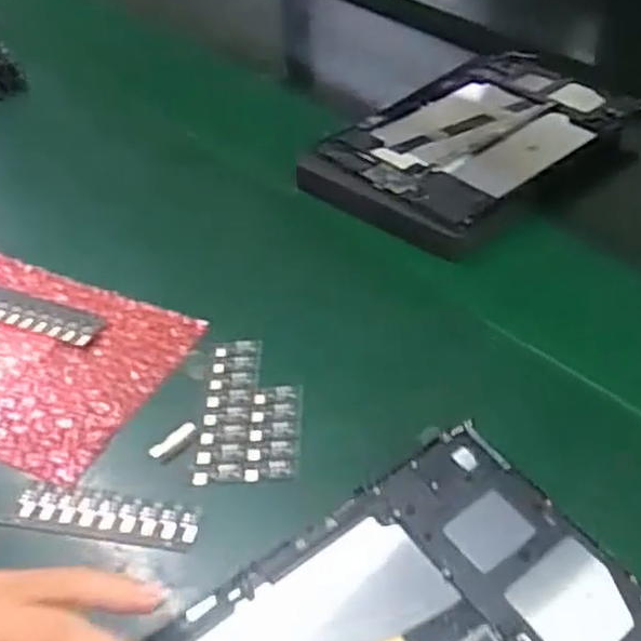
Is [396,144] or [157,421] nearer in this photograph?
[157,421]

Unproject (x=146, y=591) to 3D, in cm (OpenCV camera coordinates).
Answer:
(-6.2, 9.9, 28.8)

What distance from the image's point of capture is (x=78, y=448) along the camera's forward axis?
1.310 feet

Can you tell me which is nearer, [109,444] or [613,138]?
[109,444]

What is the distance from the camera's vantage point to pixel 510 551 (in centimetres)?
30.6

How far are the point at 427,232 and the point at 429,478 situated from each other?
205 millimetres

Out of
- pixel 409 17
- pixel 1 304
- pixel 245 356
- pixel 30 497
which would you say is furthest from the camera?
pixel 409 17

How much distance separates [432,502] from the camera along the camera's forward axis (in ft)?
1.070

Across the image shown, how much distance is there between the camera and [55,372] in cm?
43.7

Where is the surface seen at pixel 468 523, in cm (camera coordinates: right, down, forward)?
(6.5, 8.7, 31.7)

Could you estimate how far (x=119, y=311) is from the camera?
1.524 feet

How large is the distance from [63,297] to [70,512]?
0.504 feet

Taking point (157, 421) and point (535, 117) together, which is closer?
point (157, 421)

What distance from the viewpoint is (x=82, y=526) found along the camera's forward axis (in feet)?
1.206

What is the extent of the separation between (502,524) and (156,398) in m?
0.199

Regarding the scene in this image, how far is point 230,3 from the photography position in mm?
994

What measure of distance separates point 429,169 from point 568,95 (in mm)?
174

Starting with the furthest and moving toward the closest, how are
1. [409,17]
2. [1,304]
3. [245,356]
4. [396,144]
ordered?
[409,17]
[396,144]
[1,304]
[245,356]

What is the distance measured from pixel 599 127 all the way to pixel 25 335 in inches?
16.78

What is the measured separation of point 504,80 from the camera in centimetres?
63.0

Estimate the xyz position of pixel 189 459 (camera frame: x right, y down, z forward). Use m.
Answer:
(-0.063, 0.070, 0.389)

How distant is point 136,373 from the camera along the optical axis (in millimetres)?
429

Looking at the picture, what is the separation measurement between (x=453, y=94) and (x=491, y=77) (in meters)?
0.048
